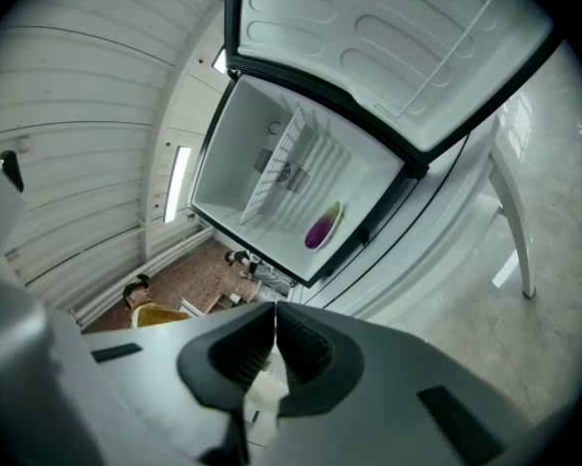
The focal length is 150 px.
Compare the spot at pixel (250, 228) with the spot at pixel (334, 125): which one is closer to the camera?
Answer:
The spot at pixel (334, 125).
Compare the spot at pixel (195, 275) with the spot at pixel (309, 213): which one is closer to the camera?
Answer:
The spot at pixel (309, 213).
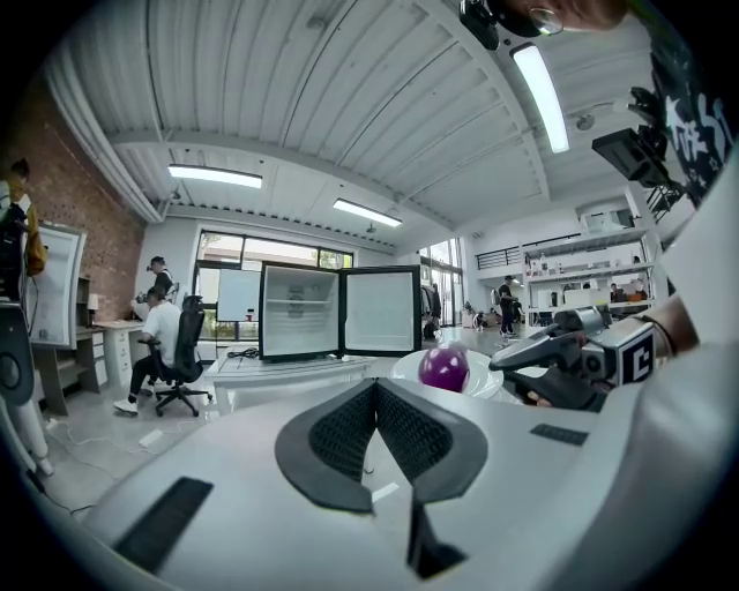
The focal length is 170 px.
Compare the spot at pixel (315, 381) with the spot at pixel (483, 152): which one is closer to the camera?
Answer:
The spot at pixel (315, 381).
Compare the spot at pixel (314, 217) with the spot at pixel (341, 185): which one is closer to the camera?
Answer:
The spot at pixel (341, 185).
